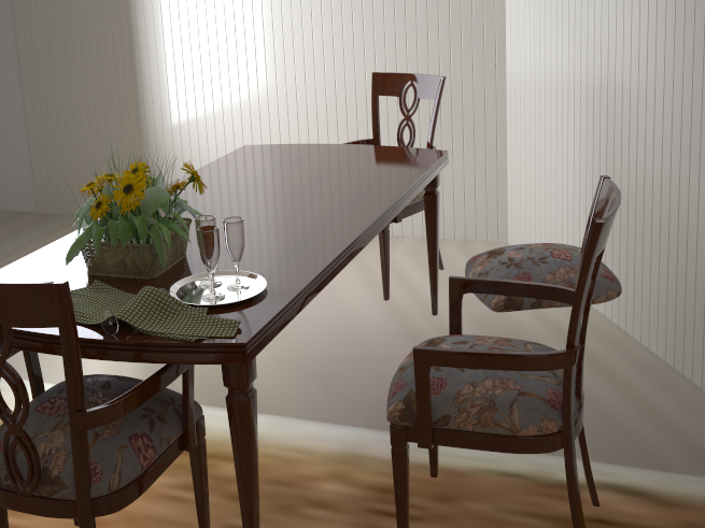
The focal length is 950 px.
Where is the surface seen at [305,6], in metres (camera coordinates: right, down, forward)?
(-0.23, -1.25, 4.54)

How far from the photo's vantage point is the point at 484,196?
456cm

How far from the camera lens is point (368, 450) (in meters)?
2.86

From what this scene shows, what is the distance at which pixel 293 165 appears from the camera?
301 cm

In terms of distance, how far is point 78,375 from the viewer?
1.61 m

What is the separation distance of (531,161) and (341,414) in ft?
5.49

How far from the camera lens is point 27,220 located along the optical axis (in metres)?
5.32

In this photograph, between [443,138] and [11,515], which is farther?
[443,138]

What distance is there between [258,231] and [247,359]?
0.67 meters

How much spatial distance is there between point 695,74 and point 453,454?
4.43 feet

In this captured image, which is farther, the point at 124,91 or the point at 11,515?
the point at 124,91

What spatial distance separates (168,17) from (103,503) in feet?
11.6

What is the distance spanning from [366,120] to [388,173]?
1.83 metres

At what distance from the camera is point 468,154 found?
4.52m

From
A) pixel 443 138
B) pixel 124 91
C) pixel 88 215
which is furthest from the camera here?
pixel 124 91

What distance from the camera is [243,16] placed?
15.3ft

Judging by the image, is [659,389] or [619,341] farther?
[619,341]

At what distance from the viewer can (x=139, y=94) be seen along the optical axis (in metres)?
4.99

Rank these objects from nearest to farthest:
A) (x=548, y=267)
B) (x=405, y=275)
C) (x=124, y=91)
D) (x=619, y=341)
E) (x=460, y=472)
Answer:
(x=548, y=267)
(x=460, y=472)
(x=619, y=341)
(x=405, y=275)
(x=124, y=91)

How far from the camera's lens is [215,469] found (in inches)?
110

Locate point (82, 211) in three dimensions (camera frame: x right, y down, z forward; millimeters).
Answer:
(-600, -116, 2086)

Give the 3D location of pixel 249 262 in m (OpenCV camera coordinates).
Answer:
(-0.23, 0.00, 2.13)

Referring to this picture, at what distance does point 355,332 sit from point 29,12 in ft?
9.17
